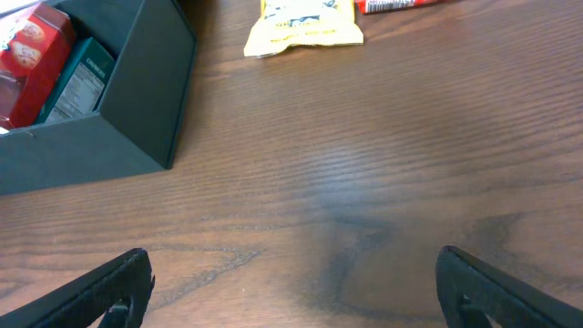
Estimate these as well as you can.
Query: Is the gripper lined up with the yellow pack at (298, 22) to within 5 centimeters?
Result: no
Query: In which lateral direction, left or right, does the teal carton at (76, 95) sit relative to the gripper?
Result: left
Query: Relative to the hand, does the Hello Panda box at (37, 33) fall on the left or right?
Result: left
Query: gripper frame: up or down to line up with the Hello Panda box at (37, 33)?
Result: up
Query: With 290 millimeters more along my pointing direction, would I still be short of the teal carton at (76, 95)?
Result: no
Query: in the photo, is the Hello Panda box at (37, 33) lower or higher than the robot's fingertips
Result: higher
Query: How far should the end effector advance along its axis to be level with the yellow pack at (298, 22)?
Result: around 23.4 centimeters
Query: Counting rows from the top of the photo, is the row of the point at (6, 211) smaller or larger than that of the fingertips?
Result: smaller
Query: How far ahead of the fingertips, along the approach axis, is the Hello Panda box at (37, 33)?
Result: around 23.1 centimeters
